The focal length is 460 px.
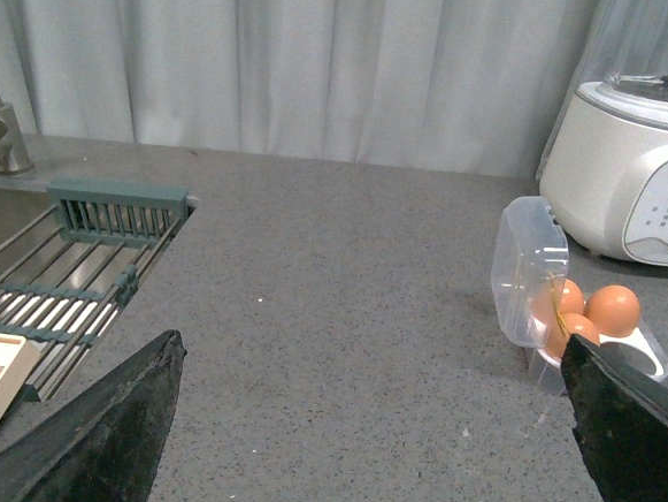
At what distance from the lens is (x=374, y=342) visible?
0.410 m

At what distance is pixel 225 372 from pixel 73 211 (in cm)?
41.4

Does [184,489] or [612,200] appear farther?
[612,200]

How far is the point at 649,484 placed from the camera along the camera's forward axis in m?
0.076

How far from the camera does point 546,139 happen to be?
73.0 cm

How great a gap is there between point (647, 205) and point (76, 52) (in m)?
0.822

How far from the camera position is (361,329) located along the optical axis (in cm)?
42.4

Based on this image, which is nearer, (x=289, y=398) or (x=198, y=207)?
(x=289, y=398)

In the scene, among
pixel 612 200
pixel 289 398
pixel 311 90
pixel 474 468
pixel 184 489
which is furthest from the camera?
pixel 311 90

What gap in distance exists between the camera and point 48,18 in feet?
2.278

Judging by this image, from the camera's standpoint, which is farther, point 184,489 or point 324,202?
point 324,202

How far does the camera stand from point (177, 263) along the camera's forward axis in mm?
500

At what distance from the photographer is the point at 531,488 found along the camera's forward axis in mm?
300

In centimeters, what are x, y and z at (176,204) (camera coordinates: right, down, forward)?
(-21.2, -6.3, 61.4)

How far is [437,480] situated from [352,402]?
8.2cm

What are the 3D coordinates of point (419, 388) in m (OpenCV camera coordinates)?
(0.068, 0.111, 0.368)

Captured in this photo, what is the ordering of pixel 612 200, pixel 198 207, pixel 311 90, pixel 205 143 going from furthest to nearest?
1. pixel 205 143
2. pixel 311 90
3. pixel 198 207
4. pixel 612 200

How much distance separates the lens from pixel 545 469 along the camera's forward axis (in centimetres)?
31.4

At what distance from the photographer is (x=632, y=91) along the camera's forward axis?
0.544m

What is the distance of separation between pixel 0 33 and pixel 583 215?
0.879 metres

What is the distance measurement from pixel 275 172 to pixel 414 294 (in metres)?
0.360

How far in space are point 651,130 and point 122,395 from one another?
559 mm

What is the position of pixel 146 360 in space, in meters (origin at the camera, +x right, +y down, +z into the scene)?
(-0.035, 0.020, 0.084)
